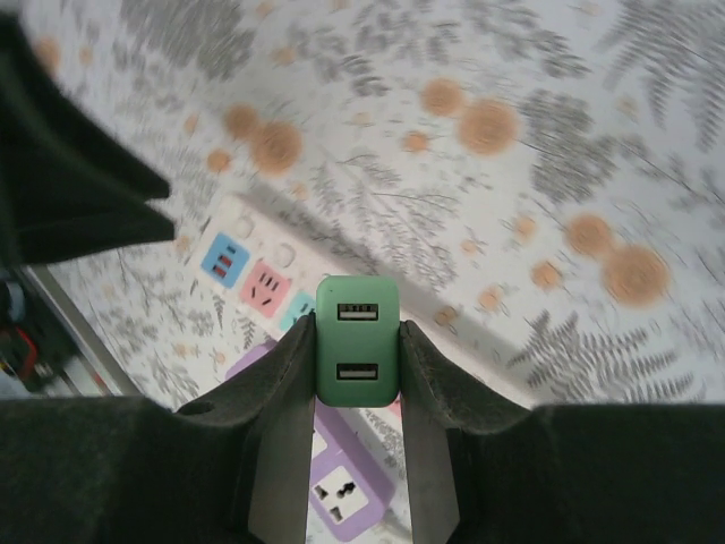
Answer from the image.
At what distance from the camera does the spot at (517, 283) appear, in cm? It's roughly 32.4 cm from the lens.
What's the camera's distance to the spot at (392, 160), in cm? 34.9 cm or so.
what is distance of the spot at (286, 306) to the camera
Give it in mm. Roughly 341 mm.
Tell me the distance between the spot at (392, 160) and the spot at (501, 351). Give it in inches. 6.6 in or so.
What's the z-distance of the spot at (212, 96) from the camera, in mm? 395 mm from the camera.
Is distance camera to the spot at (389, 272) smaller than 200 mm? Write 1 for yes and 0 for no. 0
